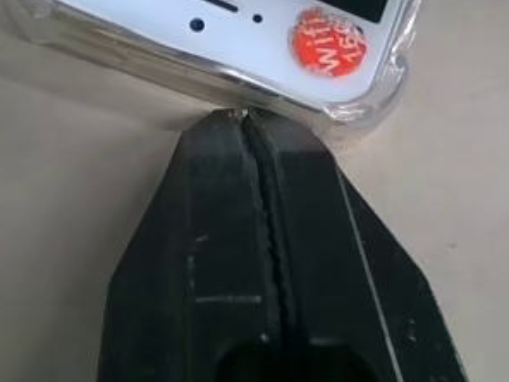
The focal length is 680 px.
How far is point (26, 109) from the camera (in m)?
0.097
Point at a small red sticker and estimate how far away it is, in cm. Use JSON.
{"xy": [329, 43], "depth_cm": 10.2}
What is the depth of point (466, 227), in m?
0.101
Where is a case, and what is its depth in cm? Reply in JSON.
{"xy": [47, 21], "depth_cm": 9.9}
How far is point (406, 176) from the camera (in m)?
0.102
